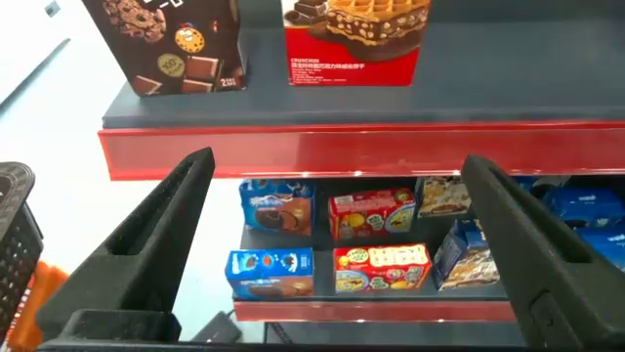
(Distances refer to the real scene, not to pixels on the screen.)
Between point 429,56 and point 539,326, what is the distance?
247 mm

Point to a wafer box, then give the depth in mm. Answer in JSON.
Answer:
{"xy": [354, 39], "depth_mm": 224}

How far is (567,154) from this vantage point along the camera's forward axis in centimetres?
23.4

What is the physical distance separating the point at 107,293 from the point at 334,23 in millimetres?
205

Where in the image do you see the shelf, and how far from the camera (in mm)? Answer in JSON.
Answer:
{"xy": [392, 147], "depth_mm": 236}

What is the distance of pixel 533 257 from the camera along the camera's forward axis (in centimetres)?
8.4

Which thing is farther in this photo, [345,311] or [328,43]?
[345,311]

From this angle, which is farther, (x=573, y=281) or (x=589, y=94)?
(x=589, y=94)

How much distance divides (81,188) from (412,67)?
1.70 metres

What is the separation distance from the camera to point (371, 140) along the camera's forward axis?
0.23 metres

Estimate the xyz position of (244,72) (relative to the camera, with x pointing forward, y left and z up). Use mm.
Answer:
(252, 53, 84)

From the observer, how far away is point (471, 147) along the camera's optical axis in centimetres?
23.4

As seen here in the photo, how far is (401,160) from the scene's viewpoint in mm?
242

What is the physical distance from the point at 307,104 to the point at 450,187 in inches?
16.83

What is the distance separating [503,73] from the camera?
0.843 ft

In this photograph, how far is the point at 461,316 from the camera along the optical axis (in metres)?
0.55

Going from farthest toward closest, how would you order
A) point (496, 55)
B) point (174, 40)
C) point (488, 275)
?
point (488, 275), point (496, 55), point (174, 40)

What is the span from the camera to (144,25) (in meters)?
0.21

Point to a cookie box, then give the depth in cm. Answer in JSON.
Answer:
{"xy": [167, 39], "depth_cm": 22.3}

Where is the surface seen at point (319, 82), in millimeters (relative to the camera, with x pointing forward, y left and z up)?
(251, -6, 76)
